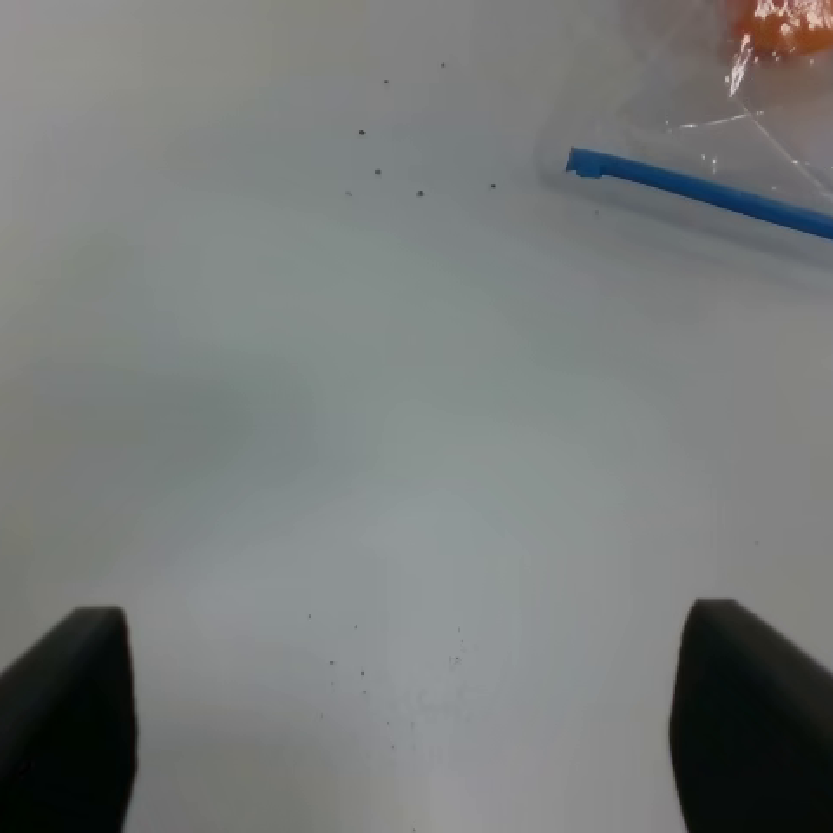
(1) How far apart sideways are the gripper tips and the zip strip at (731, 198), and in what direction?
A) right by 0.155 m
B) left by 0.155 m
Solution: A
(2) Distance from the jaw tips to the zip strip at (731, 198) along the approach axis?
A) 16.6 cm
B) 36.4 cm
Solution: B
